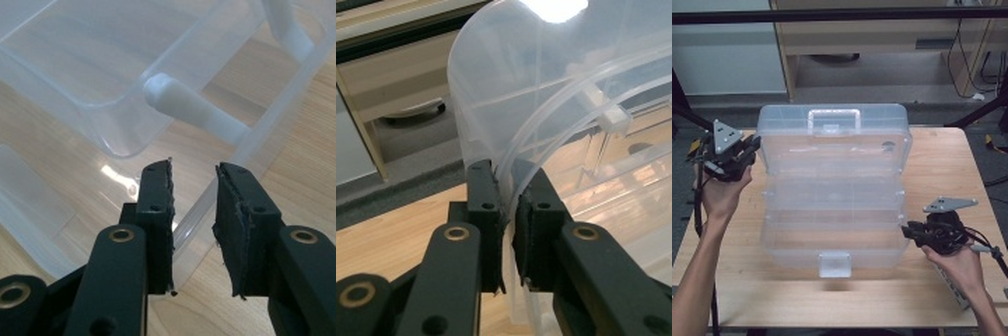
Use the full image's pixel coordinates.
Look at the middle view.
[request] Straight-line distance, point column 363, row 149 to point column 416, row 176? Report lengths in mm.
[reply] roughly 286 mm
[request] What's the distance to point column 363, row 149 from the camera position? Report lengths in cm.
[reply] Its depth is about 132.6 cm.
